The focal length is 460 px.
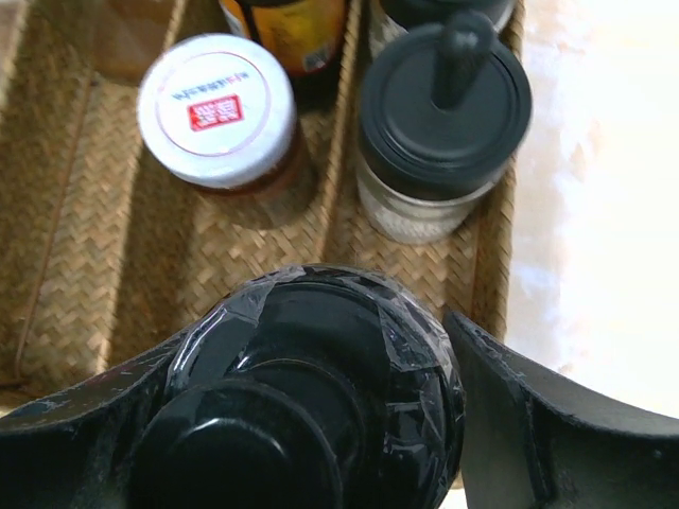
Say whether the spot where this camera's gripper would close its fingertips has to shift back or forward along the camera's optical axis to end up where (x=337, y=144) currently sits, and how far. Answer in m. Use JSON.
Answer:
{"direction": "forward", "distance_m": 0.065}

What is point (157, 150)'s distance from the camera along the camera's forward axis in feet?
0.588

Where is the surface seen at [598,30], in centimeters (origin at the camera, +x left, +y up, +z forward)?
(-16.4, 14.2, 28.4)

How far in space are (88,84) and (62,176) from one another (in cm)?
6.2

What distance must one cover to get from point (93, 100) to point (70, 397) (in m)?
0.263

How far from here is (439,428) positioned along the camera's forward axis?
96 millimetres

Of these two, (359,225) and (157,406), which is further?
(359,225)

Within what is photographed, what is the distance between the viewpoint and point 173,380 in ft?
0.309

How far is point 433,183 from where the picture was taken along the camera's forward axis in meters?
0.162

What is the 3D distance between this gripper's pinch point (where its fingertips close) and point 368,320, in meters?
0.050

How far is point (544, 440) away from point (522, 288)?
204 mm

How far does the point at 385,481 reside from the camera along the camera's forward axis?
8.7 cm

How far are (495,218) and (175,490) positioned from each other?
0.188 m

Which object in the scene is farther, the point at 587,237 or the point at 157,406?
the point at 587,237

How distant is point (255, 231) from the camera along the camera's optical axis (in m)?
0.270

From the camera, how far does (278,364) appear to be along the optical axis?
0.085 meters

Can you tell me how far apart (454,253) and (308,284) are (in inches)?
6.76

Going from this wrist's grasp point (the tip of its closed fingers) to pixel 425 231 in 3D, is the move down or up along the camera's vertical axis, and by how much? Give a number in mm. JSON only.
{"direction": "up", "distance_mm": 33}

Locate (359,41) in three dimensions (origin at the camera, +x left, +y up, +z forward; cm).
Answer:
(-1.0, 10.6, 22.8)

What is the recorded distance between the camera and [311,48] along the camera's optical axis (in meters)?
0.220

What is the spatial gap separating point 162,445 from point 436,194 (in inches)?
5.19

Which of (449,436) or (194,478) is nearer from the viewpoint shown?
(194,478)

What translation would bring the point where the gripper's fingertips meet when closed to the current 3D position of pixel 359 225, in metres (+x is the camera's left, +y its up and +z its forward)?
(-0.013, 0.038, 0.119)

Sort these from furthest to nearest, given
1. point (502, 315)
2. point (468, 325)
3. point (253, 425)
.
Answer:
1. point (502, 315)
2. point (468, 325)
3. point (253, 425)

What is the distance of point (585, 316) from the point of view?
0.836 ft

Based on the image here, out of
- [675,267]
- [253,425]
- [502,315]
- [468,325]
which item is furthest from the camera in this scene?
[675,267]

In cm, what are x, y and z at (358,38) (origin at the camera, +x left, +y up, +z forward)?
(-0.9, 10.6, 22.4)
